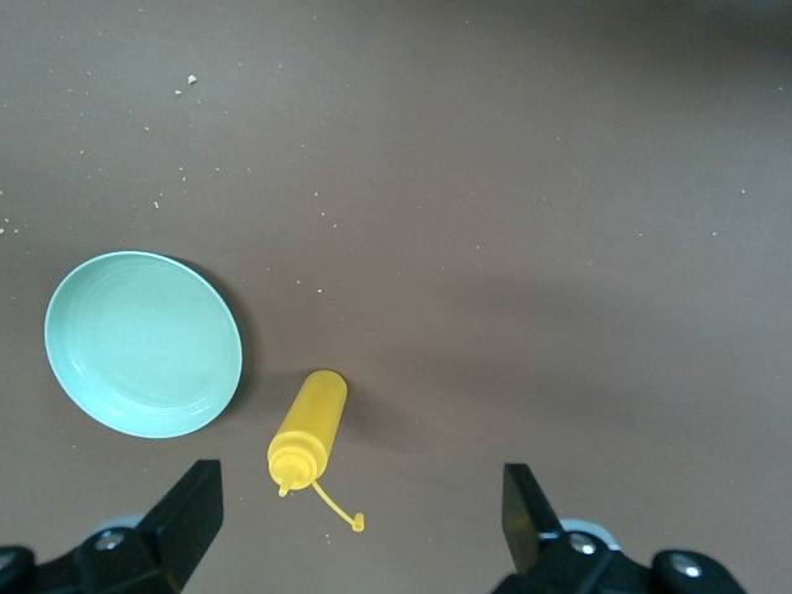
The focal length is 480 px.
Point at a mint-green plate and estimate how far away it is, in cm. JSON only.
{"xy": [141, 337], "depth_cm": 49.4}
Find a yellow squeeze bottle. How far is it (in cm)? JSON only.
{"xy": [298, 454], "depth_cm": 35.4}
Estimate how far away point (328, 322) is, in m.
0.49
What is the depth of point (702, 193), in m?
0.44
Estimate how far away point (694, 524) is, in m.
0.54
